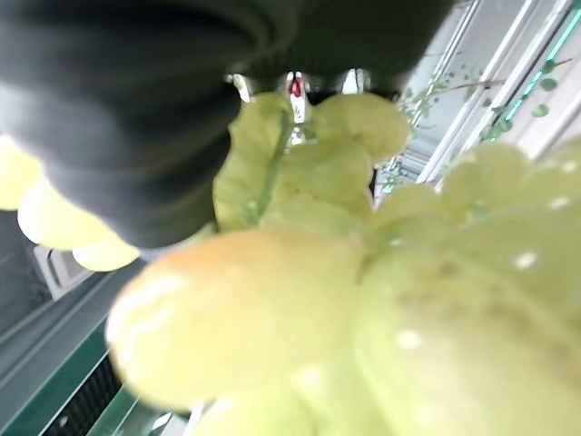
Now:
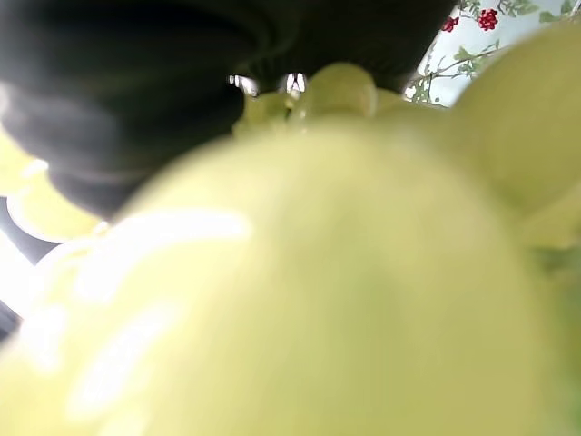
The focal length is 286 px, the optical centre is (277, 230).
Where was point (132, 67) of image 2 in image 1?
on the gripper
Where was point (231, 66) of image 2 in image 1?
on the gripper
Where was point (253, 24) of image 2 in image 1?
on the gripper
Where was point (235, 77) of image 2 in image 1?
on the gripper
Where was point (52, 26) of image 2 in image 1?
on the gripper
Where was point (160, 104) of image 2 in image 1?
on the gripper
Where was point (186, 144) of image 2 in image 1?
on the gripper
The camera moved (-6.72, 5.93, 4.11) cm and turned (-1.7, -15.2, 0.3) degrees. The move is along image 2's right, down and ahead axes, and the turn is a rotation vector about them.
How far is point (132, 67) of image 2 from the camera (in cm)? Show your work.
Match in image 1: it moves with the camera, so can't triangulate
Depth: about 4.9 cm
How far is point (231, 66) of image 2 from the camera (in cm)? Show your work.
Match in image 1: it moves with the camera, so can't triangulate
Depth: about 6.3 cm
